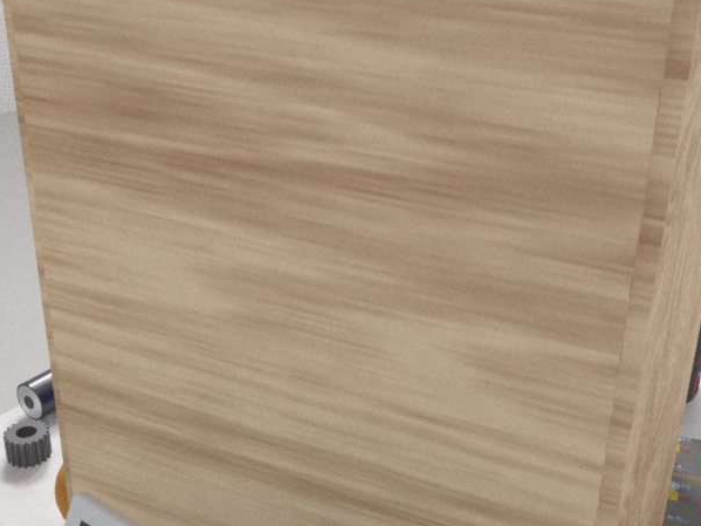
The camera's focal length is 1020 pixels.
Operator: Tell me the distance between the camera and the spot at (133, 517).
Robot: About 54.2 cm.
Operator: How far is the gear located at (27, 443) located from the spot at (570, 132)?
Robot: 55.5 cm
Operator: Is the gear located at (27, 443) nearer than 200 cm to the camera or not? (Y/N)
Robot: Y.
Operator: Estimate the camera's range to the spot at (513, 525).
Robot: Around 43.1 cm.
Operator: So how far away from us is the spot at (570, 132) in this picture?
Robot: I'd estimate 35.3 cm.
